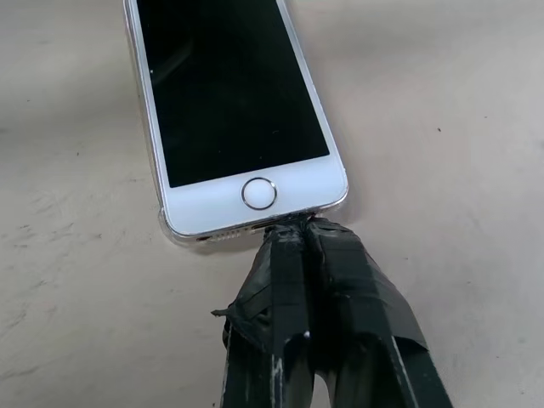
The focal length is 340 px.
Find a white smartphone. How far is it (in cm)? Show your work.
Pixel: (244, 155)
Opposite edges: (144, 124), (314, 88)
Size in pixels = √((314 − 144)² + (124 − 88)²) = 174 px
Physical size ≈ 5.9 cm
Distance = focal length × physical size ÷ size in pixels = 340 × 5.9 ÷ 174 = 11.5 cm
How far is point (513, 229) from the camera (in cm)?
11.7
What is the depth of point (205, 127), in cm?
10.7
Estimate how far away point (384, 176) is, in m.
0.118
